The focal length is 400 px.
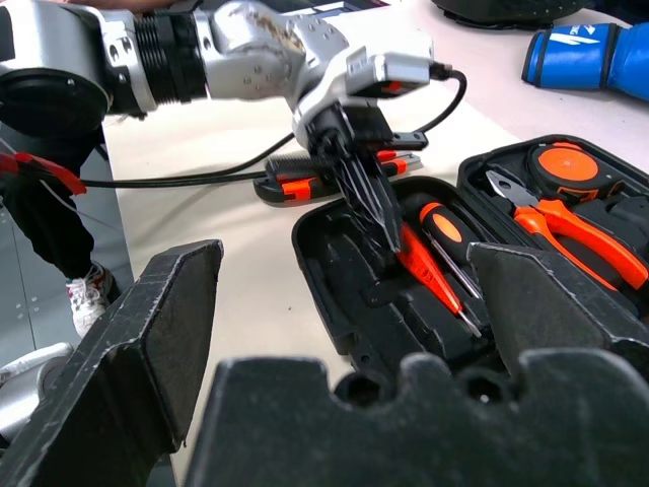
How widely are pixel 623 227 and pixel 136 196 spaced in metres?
0.392

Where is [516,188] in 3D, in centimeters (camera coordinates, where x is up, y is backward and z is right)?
(4.2, -31.8, 15.6)

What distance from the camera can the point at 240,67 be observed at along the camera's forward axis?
27.1cm

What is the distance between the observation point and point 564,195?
1.034ft

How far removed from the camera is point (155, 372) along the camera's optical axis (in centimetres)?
6.2

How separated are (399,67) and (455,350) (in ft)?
0.535

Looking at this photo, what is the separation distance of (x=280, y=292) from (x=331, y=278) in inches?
1.47

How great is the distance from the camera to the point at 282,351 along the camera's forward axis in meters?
0.252

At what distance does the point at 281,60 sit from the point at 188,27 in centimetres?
6.3

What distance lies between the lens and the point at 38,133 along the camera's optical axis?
25.9 centimetres

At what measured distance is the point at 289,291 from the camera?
283 mm

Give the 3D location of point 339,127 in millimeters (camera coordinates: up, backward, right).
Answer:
(75, -264, 12)

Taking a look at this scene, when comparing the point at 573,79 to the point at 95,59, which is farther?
the point at 573,79

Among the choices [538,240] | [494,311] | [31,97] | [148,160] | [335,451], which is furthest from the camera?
[148,160]

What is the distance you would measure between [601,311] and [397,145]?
261mm

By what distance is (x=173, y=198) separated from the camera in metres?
0.359

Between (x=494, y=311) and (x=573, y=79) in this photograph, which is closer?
(x=494, y=311)

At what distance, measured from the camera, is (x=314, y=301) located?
25.5 cm

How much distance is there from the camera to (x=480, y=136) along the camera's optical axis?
0.408 m

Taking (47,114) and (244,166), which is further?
(244,166)

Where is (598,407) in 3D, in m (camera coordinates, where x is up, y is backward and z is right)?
(-0.020, -0.048, 0.034)

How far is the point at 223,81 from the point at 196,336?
238mm

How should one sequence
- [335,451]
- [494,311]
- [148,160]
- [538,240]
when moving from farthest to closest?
[148,160] > [538,240] > [494,311] > [335,451]
